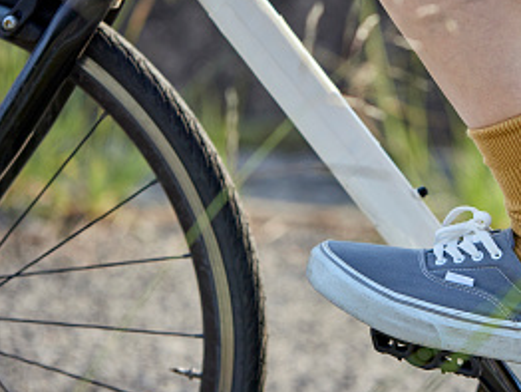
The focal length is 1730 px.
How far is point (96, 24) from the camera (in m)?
1.35
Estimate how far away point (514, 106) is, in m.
1.25
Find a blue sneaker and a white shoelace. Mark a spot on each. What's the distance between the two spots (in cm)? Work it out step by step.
Blue sneaker: at (488, 303), depth ≈ 128.0 cm
White shoelace: at (464, 237), depth ≈ 130.3 cm
Offset in the image plane ≈ 5.0 cm
Depth offset = 130.3 - 128.0 = 2.3 cm
Distance = √(offset in the image plane² + depth offset²) = √(5.0² + 2.3²) = 5.5 cm
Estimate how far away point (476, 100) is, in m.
1.26
